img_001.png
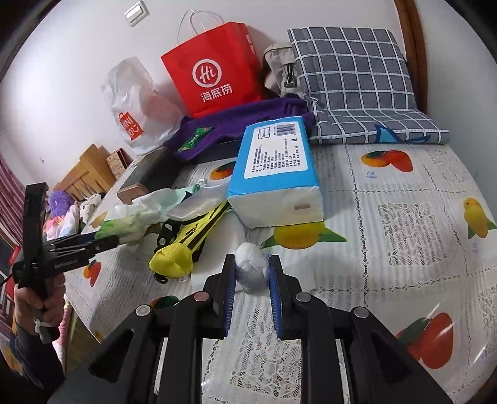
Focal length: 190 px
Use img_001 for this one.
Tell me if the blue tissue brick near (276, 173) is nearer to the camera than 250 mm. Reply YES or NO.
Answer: YES
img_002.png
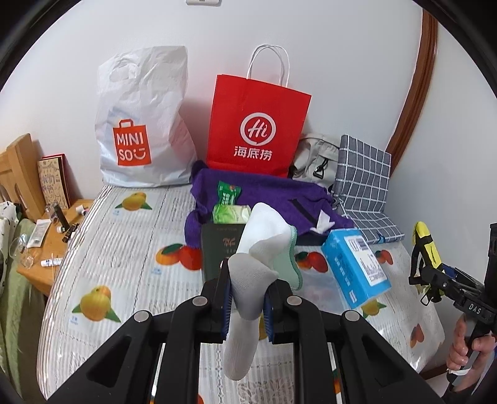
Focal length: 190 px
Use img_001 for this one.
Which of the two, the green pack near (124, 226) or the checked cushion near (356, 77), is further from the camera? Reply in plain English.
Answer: Between the checked cushion near (356, 77) and the green pack near (124, 226), the one that lies farther from the camera is the checked cushion.
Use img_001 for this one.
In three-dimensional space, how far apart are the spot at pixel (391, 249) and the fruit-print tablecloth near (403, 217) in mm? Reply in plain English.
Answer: The fruit-print tablecloth near (403, 217) lies at a distance from the spot at pixel (391, 249) of about 45 mm.
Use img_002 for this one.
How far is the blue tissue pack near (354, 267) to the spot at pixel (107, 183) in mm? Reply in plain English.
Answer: Straight-line distance, the blue tissue pack near (354, 267) to the spot at pixel (107, 183): 585 mm.
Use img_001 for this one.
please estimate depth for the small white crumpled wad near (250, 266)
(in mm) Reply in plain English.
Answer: Relative to the camera, the small white crumpled wad near (250, 266) sits at a depth of 111 mm.
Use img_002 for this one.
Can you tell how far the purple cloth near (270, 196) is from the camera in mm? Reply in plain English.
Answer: The distance between the lens and the purple cloth near (270, 196) is 488 mm.
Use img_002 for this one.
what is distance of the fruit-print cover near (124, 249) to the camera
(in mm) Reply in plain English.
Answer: Judging by eye, the fruit-print cover near (124, 249) is 288 mm from the camera.
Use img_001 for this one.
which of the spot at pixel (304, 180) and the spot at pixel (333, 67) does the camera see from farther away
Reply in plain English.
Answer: Of the spot at pixel (304, 180) and the spot at pixel (333, 67), the more distant from the viewpoint is the spot at pixel (333, 67).
